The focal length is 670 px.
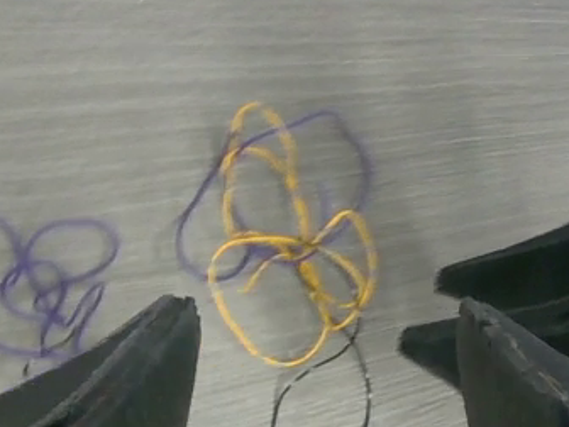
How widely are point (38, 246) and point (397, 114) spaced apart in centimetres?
20.9

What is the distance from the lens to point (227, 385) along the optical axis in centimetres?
33.9

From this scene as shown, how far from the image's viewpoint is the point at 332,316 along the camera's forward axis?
0.365m

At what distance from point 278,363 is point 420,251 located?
0.356 feet

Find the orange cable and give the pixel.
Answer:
(310, 244)

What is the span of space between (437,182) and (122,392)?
326 mm

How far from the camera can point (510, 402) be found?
102 mm

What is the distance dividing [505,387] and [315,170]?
0.270m

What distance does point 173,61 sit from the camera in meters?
0.343

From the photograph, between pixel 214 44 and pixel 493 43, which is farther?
pixel 493 43

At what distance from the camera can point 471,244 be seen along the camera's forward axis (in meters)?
0.405

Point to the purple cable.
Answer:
[34,283]

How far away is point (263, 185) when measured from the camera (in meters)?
0.356

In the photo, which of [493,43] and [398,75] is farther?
[493,43]

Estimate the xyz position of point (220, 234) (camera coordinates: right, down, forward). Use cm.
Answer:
(-3.2, 1.1, 34.5)

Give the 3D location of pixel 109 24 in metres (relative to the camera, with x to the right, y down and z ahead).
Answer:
(-0.084, -0.091, 0.332)

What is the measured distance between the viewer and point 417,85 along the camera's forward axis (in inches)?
15.70

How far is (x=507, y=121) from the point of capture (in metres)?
0.424

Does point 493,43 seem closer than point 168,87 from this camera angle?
No
